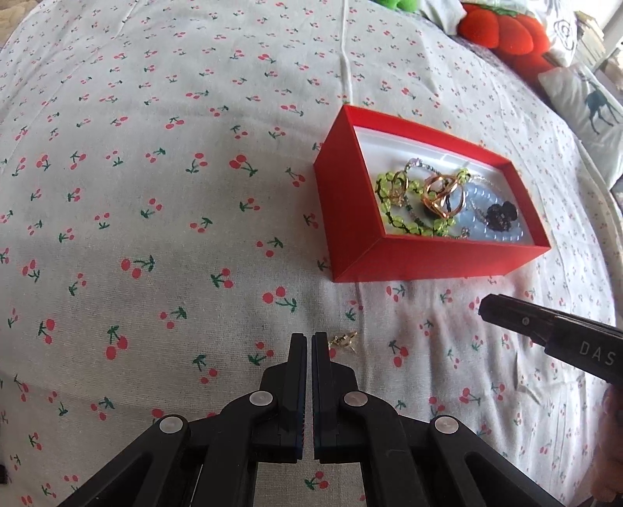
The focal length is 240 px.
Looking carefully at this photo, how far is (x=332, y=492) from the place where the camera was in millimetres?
113

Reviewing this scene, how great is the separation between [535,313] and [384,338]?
0.315ft

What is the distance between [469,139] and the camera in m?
0.285

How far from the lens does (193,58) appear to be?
210 mm

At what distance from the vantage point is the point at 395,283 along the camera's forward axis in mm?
185

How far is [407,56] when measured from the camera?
0.315 meters

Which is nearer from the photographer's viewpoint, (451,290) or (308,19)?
(451,290)

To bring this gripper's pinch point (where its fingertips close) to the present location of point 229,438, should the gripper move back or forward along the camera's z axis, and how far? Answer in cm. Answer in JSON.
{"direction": "back", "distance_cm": 7.1}

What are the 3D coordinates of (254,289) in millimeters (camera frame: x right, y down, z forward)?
(-31, 15, 152)

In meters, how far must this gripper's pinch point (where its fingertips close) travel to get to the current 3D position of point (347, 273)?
0.046

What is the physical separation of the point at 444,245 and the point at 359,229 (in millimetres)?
47

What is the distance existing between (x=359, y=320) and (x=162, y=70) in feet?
0.897

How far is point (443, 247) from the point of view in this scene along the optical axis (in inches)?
5.57

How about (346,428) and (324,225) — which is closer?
(346,428)

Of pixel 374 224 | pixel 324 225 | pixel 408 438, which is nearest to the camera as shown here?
pixel 408 438

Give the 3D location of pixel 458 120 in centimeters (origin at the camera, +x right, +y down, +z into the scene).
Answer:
(17.8, -17.1, 28.4)

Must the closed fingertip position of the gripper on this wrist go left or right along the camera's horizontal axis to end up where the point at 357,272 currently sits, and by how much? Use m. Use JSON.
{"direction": "right", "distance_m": 0.026}

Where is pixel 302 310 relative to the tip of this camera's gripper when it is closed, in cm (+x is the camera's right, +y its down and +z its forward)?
(-0.5, -0.8, 2.6)

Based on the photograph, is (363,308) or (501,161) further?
(501,161)

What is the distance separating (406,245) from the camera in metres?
0.133

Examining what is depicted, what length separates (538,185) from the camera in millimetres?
317

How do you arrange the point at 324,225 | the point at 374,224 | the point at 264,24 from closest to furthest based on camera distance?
1. the point at 374,224
2. the point at 324,225
3. the point at 264,24

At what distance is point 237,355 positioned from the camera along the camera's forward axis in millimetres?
136

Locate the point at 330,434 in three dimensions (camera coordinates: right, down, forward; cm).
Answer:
(0.5, 4.6, 6.6)

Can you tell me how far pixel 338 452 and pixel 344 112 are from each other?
16.7 cm

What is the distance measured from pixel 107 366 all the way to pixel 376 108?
0.302 meters

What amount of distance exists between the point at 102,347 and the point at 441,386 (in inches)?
7.94
